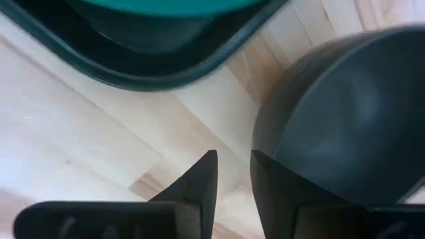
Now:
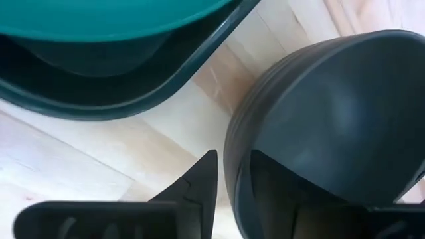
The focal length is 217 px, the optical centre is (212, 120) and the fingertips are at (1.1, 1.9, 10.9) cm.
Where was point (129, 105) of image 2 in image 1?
[166, 80]
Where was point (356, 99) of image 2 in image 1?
[379, 95]
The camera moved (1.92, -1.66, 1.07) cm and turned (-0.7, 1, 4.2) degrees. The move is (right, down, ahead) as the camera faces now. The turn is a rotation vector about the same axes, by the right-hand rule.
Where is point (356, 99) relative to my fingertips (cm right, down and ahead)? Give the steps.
In image 1: (379, 95)
Lens distortion: small
Without the rotation = (379, 95) rotated by (0.7, -1, -4.2) degrees = (371, 81)
Shift in y = 81 − 99 = -18 px
Pixels from centre = 81 − 120 = -39 px
Depth = (focal length × move down − pixels from centre × move ahead) ÷ shift = (217 × (-1.66) − (-39) × 1.07) ÷ (-18) = (-360.22 − (-41.73)) ÷ (-18) = -318.49 ÷ (-18) = 17.7 cm
Right of the camera ≈ 11.9 cm
Down from the camera ≈ -1.7 cm
Offset = (right, down, depth) − fingertips = (11.9, -1.7, 17.7) − (1.1, 1.9, 10.9) = (10.8, -3.6, 6.8) cm
Would the fingertips close on that exact spot? no
